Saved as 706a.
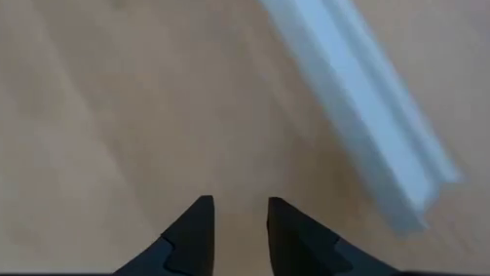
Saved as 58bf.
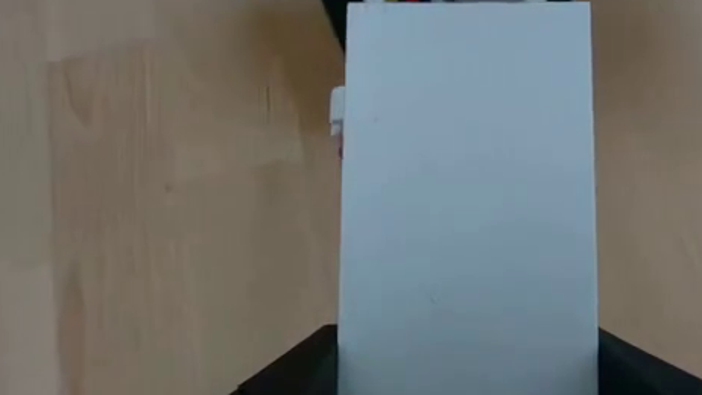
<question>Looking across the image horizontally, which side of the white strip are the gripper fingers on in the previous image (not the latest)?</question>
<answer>left</answer>
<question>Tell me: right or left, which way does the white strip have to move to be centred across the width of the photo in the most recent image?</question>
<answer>left</answer>
